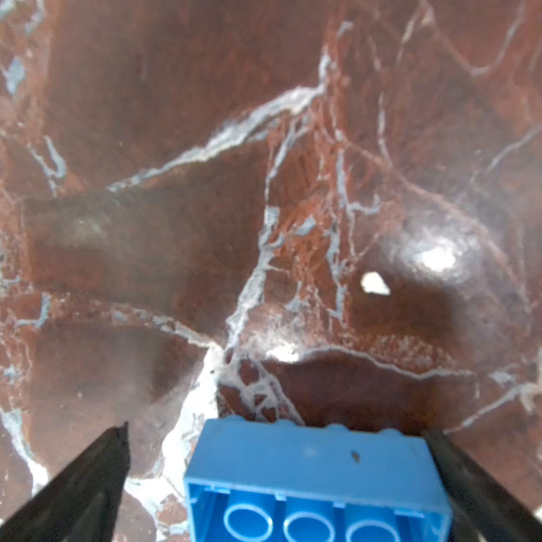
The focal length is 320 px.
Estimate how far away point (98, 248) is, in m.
0.090
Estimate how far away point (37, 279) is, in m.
0.096
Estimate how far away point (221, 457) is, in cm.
8.3
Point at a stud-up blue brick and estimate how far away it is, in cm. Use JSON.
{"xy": [281, 482], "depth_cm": 7.7}
